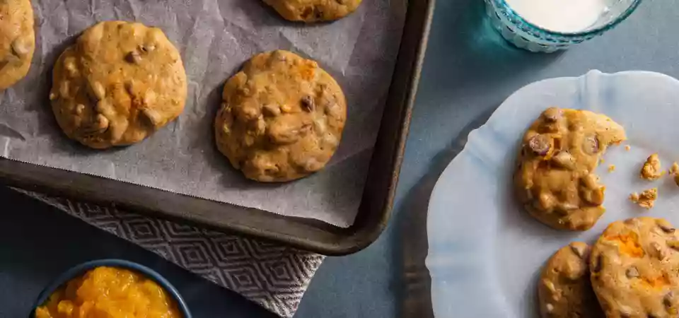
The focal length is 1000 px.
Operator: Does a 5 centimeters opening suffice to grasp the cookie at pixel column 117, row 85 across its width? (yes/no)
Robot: no
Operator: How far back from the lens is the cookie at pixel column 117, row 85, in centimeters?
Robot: 50.7 centimeters
